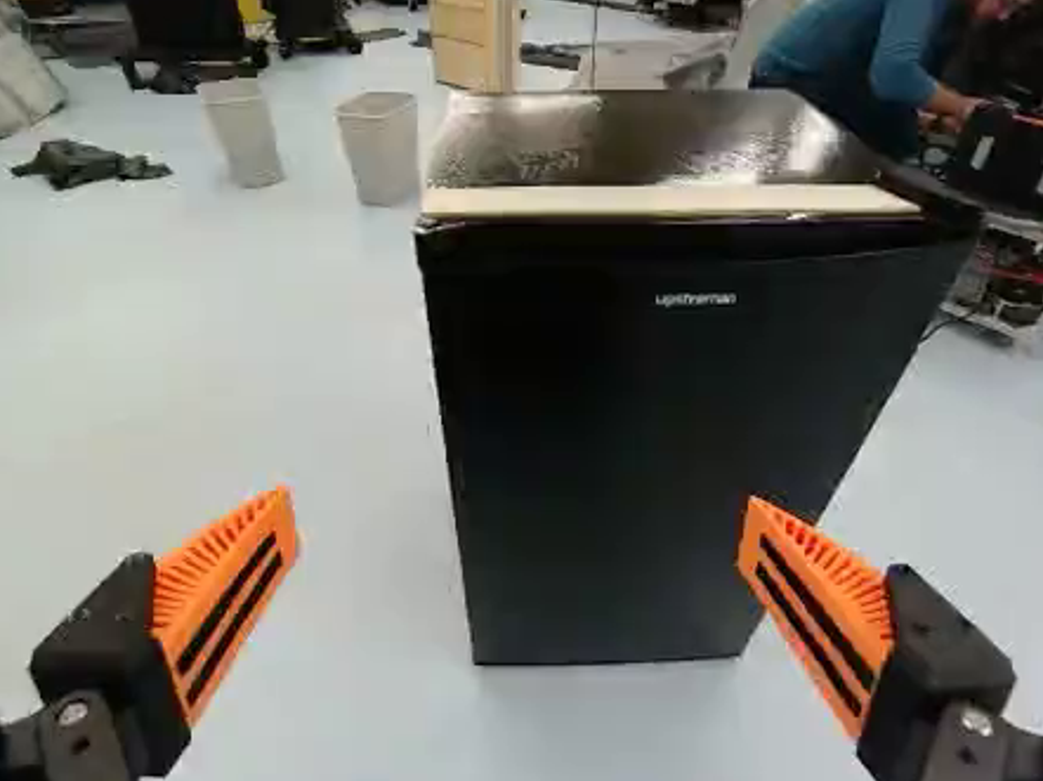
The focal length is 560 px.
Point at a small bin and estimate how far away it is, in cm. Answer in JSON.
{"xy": [239, 140], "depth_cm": 229.4}
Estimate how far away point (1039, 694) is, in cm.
90.0
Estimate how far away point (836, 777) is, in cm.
80.7
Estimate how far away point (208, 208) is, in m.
2.286
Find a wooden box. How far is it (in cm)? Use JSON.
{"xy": [468, 36], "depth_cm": 332.0}
